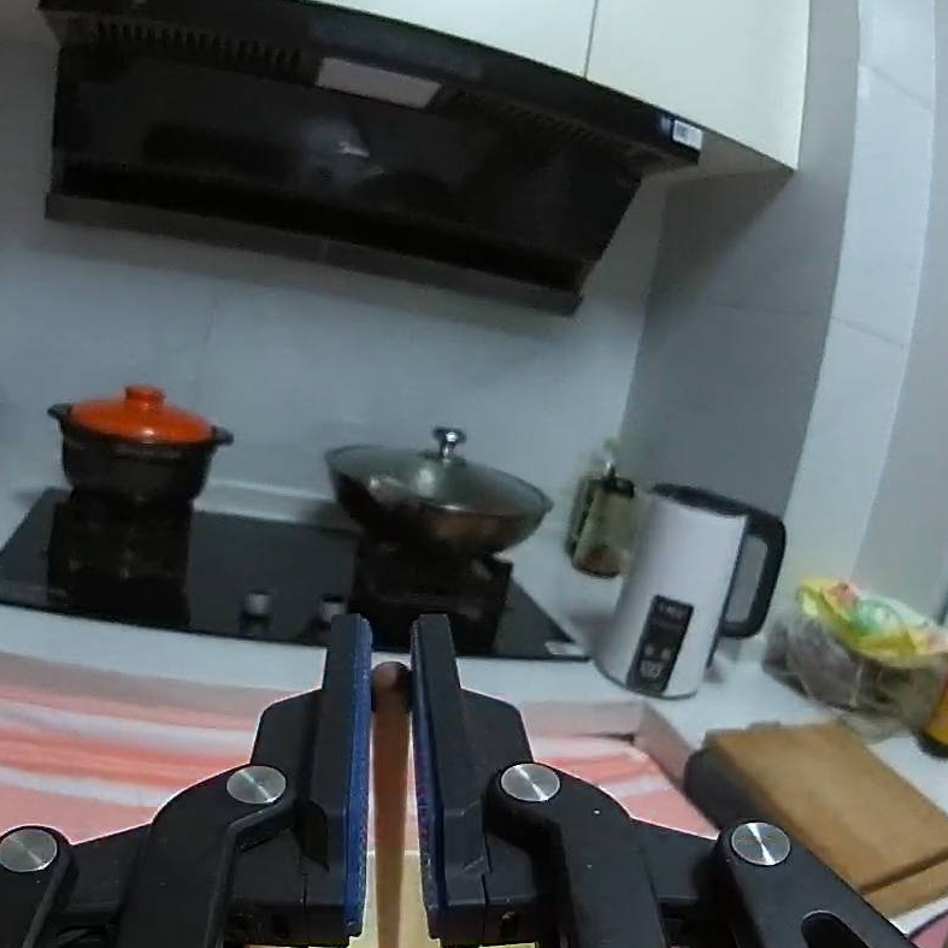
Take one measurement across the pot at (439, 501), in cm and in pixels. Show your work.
True size ≈ 25.2 cm
Opposite edges: (348, 514), (522, 480)
Size in pixels = √((522 - 348)² + (514 - 480)²) = 177 px
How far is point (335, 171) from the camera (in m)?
1.022
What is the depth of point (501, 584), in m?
1.016
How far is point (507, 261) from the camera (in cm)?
117.5
